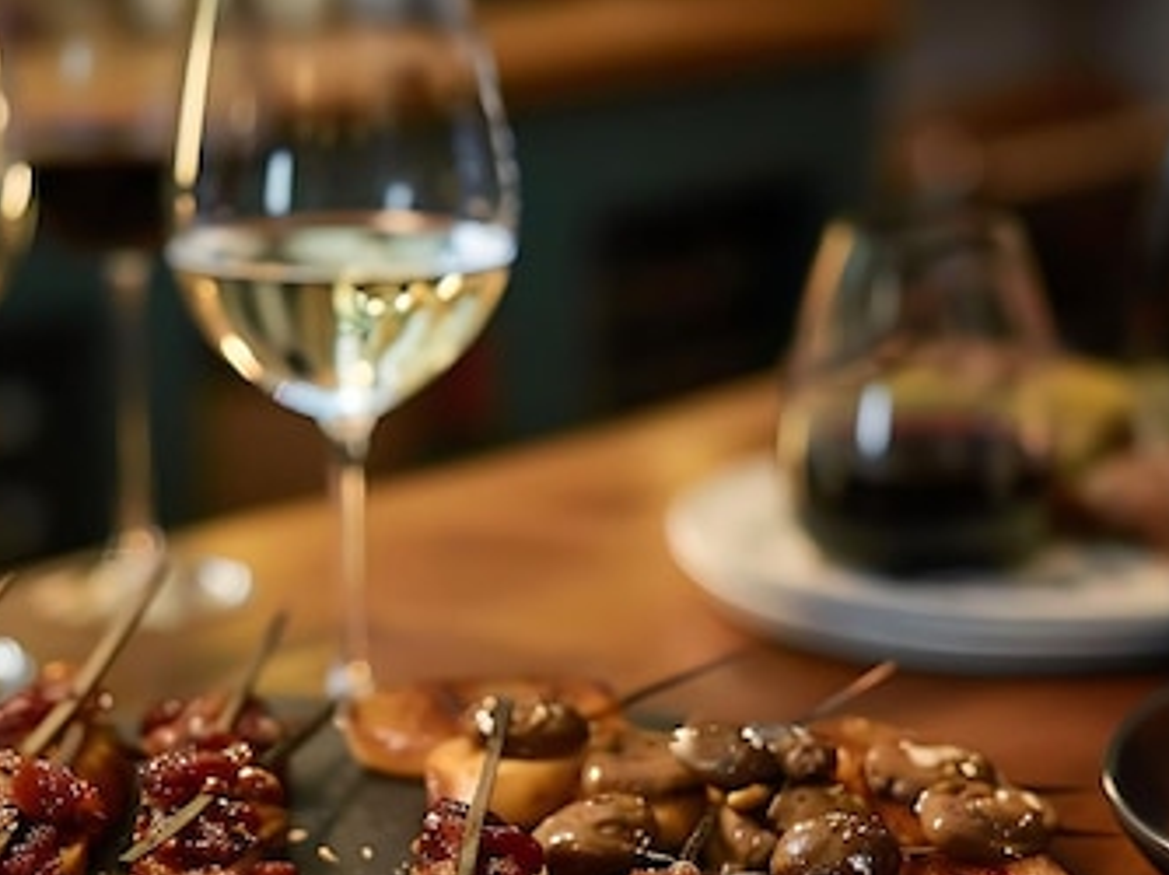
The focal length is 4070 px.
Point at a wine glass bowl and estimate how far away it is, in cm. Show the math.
Pixel: (922, 393)
Edge pixels: (918, 572), (922, 211)
Apparent size = √((922 - 918)² + (572 - 211)²) = 361 px
Real size ≈ 11.8 cm
Distance = focal length × real size / apparent size = 4070 × 11.8 / 361 = 133.0 cm
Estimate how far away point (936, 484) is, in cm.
130.9
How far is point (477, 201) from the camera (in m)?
1.215
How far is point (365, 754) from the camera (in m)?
1.115
